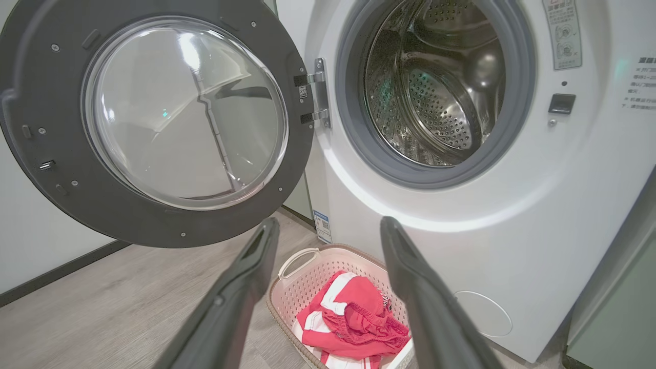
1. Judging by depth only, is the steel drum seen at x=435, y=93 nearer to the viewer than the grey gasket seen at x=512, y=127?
No.
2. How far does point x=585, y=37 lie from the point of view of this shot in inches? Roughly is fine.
Around 10 in.
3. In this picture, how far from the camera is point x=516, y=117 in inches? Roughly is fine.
Looks like 13 in.
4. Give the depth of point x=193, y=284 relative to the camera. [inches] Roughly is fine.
Estimated at 31 in.
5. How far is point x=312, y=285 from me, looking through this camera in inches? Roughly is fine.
Approximately 26 in.
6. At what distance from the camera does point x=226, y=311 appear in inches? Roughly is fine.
Looks like 3 in.
